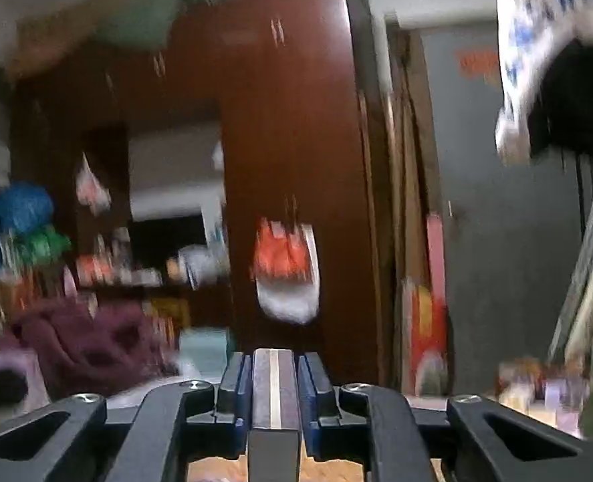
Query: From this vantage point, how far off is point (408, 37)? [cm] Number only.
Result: 273.2
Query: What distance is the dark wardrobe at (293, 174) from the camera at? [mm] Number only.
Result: 2511
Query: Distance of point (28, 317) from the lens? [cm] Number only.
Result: 111.8
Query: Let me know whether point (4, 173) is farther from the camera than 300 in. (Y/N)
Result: N
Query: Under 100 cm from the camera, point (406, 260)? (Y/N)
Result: N
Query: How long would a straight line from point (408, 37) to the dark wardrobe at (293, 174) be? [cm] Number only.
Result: 112.3
